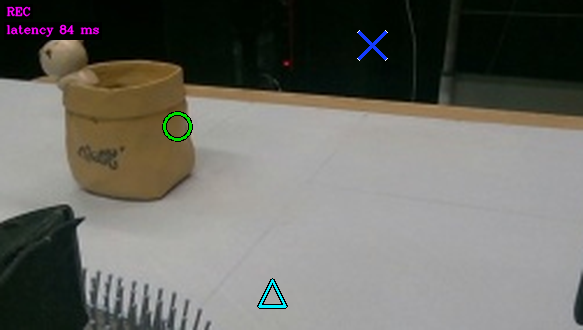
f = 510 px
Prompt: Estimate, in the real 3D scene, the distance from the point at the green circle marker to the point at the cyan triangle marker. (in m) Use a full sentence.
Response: As the crow flies, the point at the green circle marker to the point at the cyan triangle marker is 0.14 meters.

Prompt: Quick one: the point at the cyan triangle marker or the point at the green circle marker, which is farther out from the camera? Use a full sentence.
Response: Looking at the point at the green circle marker and the point at the cyan triangle marker, the one further back is the point at the green circle marker.

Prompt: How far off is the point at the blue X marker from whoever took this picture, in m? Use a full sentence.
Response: Relative to the camera, the point at the blue X marker sits at a depth of 1.70 meters.

